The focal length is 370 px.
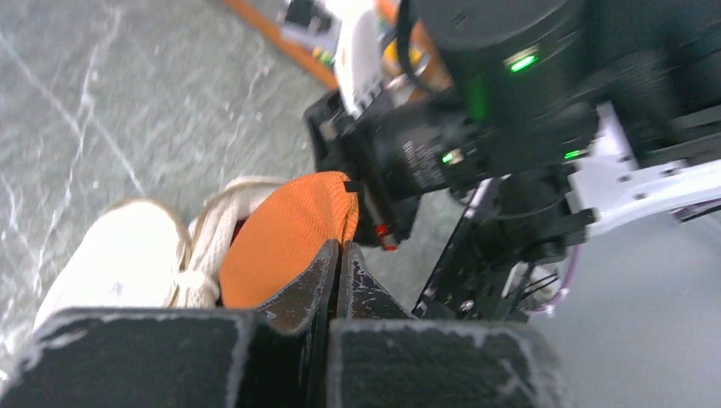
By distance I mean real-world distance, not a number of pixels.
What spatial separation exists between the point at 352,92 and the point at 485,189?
33.3 cm

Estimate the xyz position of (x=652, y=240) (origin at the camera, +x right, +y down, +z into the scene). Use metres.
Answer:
(0.432, 0.050, 0.535)

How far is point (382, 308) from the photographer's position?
0.08 m

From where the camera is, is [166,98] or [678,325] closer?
[166,98]

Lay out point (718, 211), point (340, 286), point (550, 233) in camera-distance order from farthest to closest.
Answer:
point (718, 211)
point (550, 233)
point (340, 286)

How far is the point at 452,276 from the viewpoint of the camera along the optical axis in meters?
0.42

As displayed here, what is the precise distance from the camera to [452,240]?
0.45 metres

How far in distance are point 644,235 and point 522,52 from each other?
0.57 meters

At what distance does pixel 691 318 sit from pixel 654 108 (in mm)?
514

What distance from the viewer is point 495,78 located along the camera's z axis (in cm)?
12.6

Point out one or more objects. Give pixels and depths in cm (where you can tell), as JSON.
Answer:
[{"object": "bag", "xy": [119, 255]}, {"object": "orange bra cup", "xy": [288, 230], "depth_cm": 17.0}]

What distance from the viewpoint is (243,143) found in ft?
1.42

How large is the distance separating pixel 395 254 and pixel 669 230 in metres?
0.45

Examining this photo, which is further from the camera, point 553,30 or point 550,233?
point 550,233

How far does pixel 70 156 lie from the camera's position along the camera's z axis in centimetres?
37.7

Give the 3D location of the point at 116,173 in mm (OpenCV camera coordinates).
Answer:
(-255, -34, 383)

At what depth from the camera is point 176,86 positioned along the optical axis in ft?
1.45

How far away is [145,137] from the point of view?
1.332ft
